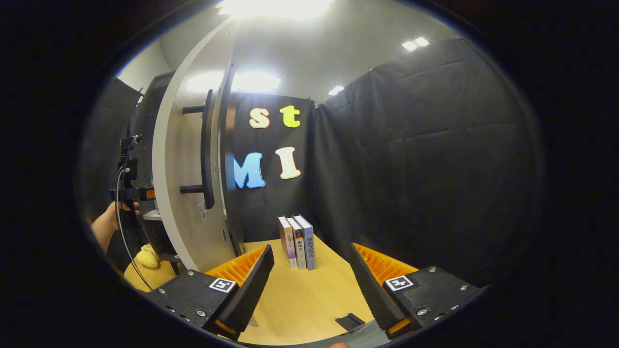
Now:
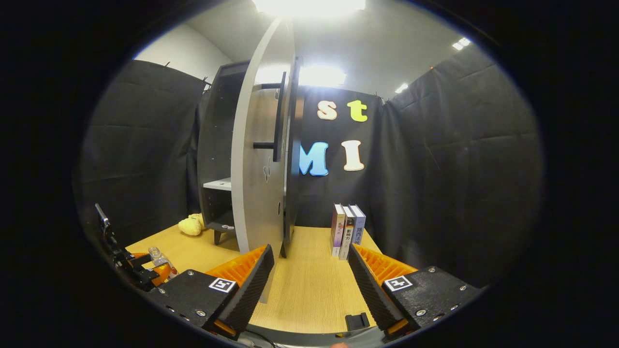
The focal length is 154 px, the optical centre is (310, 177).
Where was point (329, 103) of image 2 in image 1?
[261, 111]
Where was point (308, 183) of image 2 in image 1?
[246, 197]
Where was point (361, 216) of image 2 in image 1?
[308, 227]
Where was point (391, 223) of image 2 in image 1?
[338, 223]
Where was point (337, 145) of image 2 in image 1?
[271, 154]
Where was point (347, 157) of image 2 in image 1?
[283, 165]
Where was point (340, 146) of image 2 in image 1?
[274, 155]
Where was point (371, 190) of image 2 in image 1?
[311, 195]
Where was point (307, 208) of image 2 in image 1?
[251, 221]
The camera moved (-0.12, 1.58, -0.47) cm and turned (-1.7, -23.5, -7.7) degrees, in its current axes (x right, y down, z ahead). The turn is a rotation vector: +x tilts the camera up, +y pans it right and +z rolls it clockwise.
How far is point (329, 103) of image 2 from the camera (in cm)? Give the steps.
Match in image 1: (261, 111)
Lens distortion: too large to triangulate
Depth by eye ≈ 47.5 cm
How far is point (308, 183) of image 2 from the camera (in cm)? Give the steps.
Match in image 1: (246, 197)
Lens distortion: small
Without the rotation = (246, 197) rotated by (1.7, 23.5, 7.7) degrees = (311, 187)
Shift in y = 187 − 183 = 4 px, too small to triangulate
Depth by eye ≈ 47.9 cm
